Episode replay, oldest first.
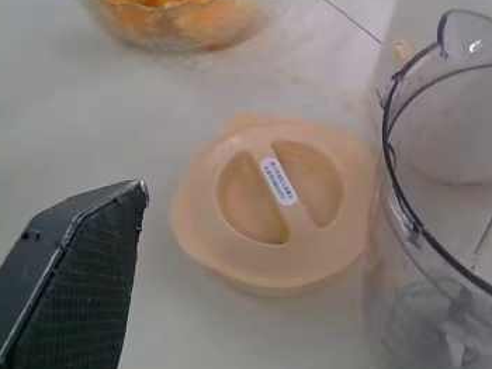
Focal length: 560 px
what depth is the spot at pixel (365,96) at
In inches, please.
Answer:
16.0
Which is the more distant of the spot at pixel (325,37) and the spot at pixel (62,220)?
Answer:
spot at pixel (325,37)
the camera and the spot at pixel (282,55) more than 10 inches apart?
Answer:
yes
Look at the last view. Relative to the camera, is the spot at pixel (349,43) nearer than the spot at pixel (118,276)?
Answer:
no
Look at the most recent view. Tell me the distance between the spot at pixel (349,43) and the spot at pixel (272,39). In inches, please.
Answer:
2.5
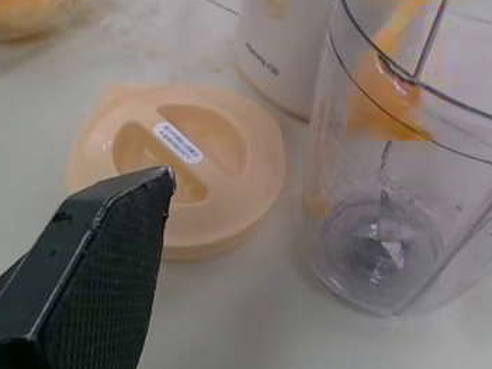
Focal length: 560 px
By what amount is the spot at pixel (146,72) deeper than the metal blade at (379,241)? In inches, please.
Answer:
5.8
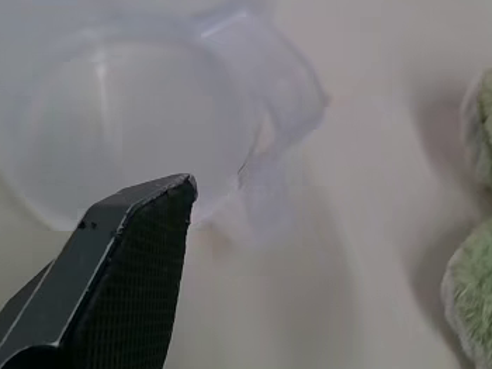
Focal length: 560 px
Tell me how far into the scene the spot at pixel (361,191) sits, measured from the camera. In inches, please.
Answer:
7.3
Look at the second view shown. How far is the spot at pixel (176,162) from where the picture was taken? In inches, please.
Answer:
12.5
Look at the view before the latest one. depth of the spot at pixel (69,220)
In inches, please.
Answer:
2.9
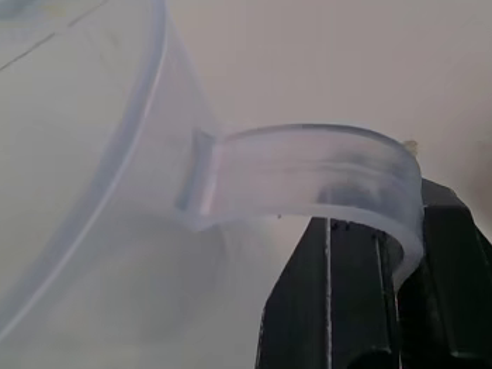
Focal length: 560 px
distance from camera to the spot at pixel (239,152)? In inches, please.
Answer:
3.0
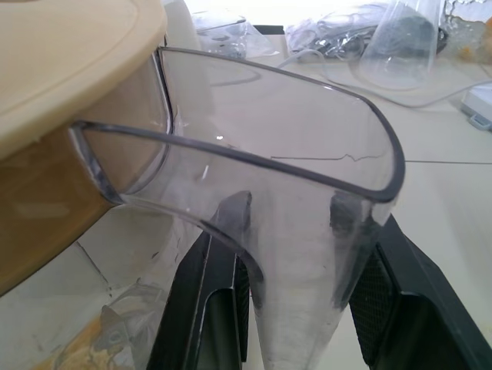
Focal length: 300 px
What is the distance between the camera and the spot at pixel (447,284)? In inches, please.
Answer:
2.4
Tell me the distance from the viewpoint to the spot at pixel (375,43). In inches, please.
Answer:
16.8
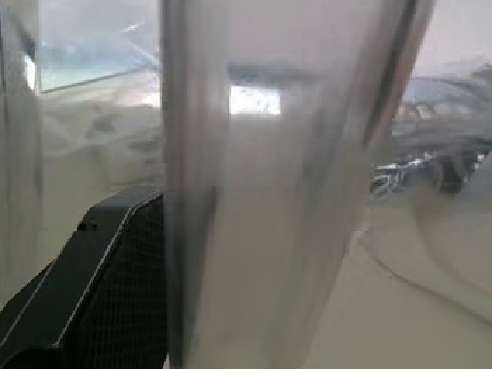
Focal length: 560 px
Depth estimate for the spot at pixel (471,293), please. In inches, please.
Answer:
13.3
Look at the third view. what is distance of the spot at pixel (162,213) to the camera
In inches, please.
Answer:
3.4
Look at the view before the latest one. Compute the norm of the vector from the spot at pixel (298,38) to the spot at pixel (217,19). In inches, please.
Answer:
5.4
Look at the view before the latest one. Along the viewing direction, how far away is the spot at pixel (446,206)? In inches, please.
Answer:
10.0
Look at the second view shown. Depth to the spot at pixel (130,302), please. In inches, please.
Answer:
3.2
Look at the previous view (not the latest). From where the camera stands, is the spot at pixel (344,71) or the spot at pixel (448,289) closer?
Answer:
spot at pixel (448,289)
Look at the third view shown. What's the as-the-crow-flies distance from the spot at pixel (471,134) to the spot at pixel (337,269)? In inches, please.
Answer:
2.8
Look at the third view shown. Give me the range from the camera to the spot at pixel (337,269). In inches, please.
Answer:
6.7
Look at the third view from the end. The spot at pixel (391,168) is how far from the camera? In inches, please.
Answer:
2.8
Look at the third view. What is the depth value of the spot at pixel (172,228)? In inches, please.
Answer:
3.6
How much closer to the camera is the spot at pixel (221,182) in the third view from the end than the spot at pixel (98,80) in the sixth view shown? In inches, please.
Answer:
13.6
